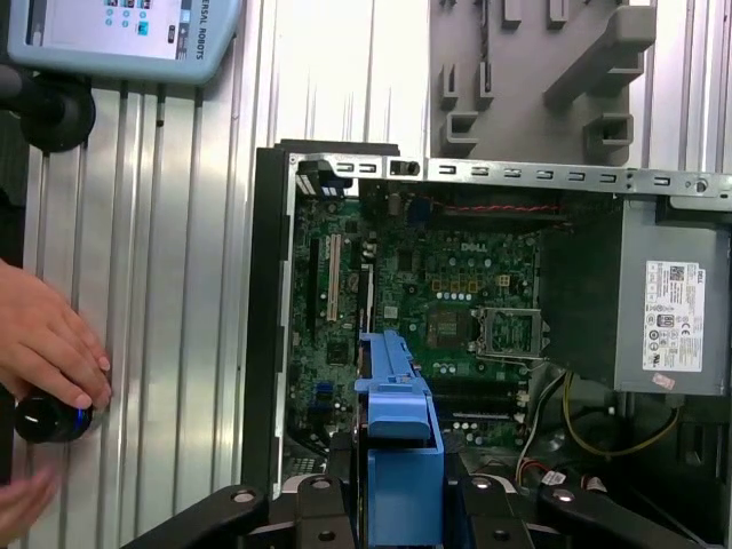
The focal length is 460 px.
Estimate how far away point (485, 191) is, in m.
0.31
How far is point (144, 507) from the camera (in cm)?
47.9
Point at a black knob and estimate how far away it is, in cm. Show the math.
Location: (46, 422)
Endpoints: (54, 397), (54, 442)
Size in the image = 442 - 397 = 45 px
Physical size: about 4.2 cm
Depth = focal length * physical size / size in the image = 460 * 4.2 / 45 = 42.9 cm
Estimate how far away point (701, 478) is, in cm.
33.7
